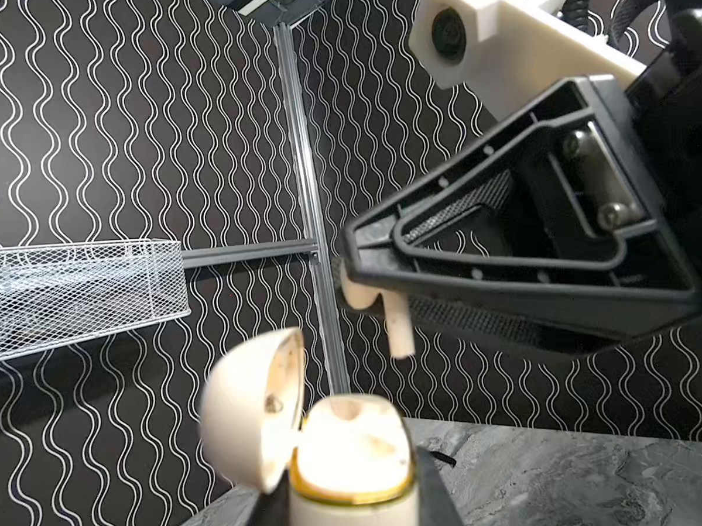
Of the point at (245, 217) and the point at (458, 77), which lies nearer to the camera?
The point at (458, 77)
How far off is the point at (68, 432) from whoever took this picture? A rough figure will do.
Around 58 centimetres
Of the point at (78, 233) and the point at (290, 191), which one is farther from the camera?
The point at (290, 191)
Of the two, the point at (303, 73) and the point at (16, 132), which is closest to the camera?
The point at (16, 132)
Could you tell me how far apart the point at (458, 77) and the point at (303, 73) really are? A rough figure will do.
Around 100 centimetres
